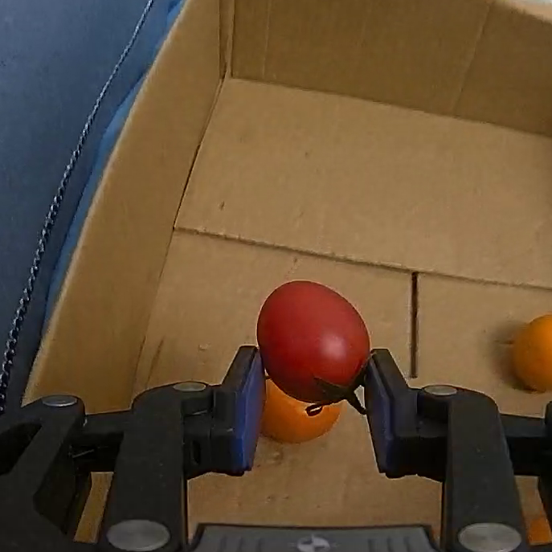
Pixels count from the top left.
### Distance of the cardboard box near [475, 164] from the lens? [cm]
38.0 cm

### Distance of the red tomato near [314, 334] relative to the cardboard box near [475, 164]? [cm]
27.0 cm

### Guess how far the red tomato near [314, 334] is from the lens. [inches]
5.5 in

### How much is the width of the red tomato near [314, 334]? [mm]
29 mm

